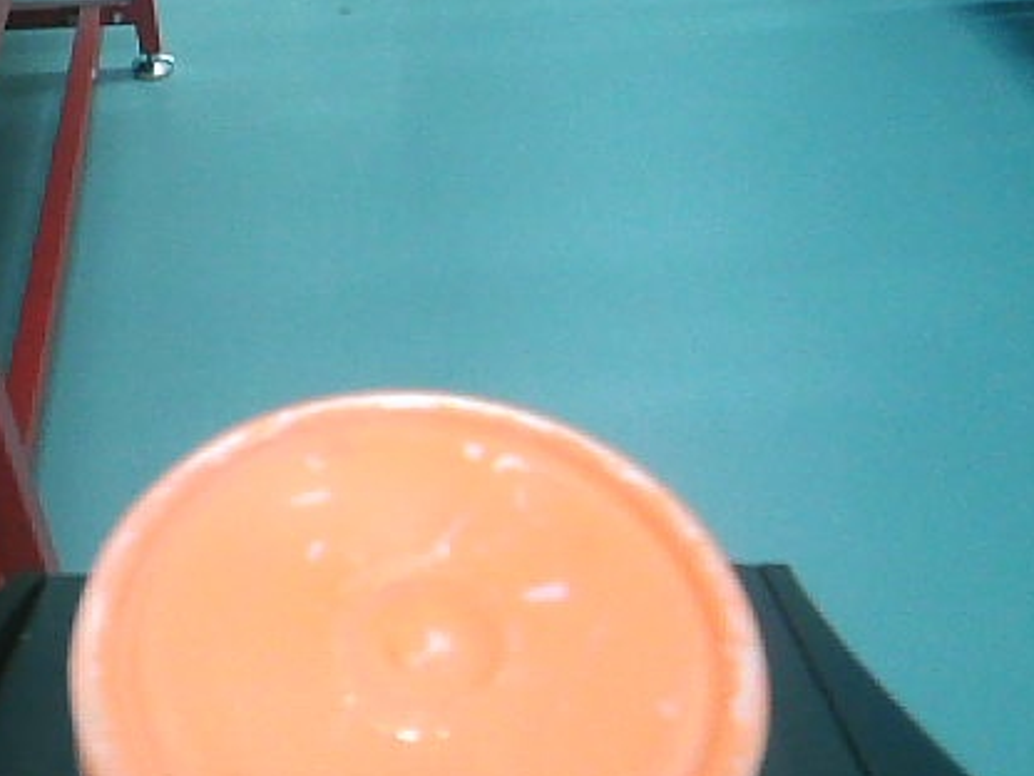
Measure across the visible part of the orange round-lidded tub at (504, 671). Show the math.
Real span ≈ 4.8 cm
Endpoints: (70, 671), (766, 671)
Span in the image = 766 − 70 = 696 px
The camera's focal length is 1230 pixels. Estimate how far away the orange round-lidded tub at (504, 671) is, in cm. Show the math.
Depth = focal length × real span / span in the image = 1230 × 4.8 / 696 = 8.5 cm
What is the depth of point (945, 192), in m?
1.97
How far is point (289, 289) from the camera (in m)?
1.79
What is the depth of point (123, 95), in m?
2.20
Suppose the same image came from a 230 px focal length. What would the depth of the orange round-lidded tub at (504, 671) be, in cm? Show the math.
Depth = focal length × real span / span in the image = 230 × 4.8 / 696 = 1.6 cm
